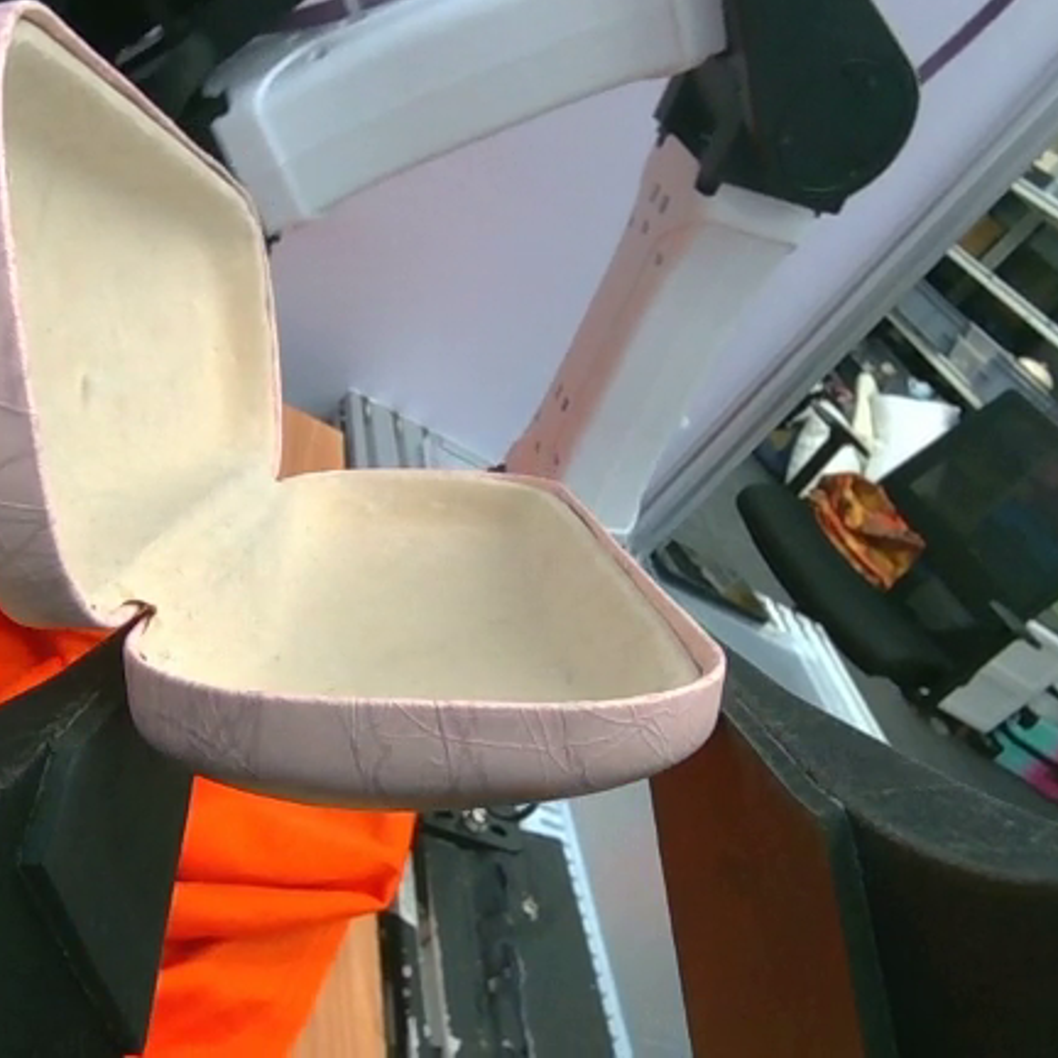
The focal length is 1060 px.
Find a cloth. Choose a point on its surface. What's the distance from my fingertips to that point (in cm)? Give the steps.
Where the fingertips would meet: pixel (432, 612), depth ≈ 14.9 cm
Cloth: pixel (870, 532), depth ≈ 252.2 cm
Ahead = object depth - fingertip depth = 252.2 - 14.9 = 237.3 cm
Right of the fingertips ≈ 103.6 cm
Down from the fingertips ≈ 10.6 cm
Distance = √(ahead² + right² + down²) = √(237.3² + 103.6² + 10.6²) = 259.1 cm
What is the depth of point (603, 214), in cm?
79.9
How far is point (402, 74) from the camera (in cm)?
35.7
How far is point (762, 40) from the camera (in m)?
0.356
